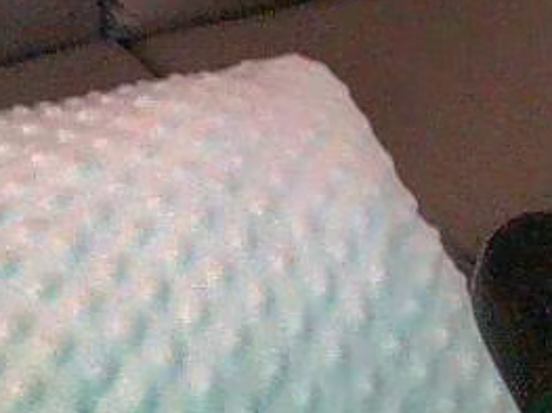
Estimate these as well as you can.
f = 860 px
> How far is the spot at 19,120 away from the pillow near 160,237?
11.0 centimetres
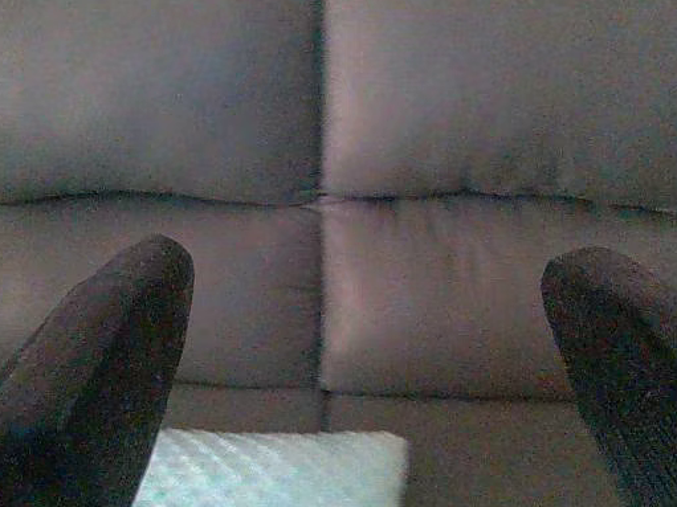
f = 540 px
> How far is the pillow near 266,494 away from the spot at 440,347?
32.2 centimetres
